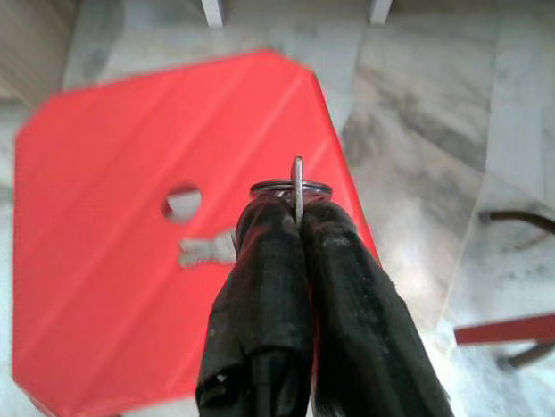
Prompt: is the spot at (86, 70) behind the spot at (194, 254) depth-wise
A: Yes
B: No
Response: A

Prompt: is the spot at (251, 96) behind the spot at (534, 120) depth-wise
A: No
B: Yes
Response: A

Prompt: is the spot at (274, 221) behind the spot at (348, 94) depth-wise
A: Yes
B: No
Response: B

Prompt: How far into the scene is the spot at (177, 40), counting from the camera?
A: 88.4 centimetres
B: 43.1 centimetres
C: 181.4 centimetres
D: 372.2 centimetres
Response: A

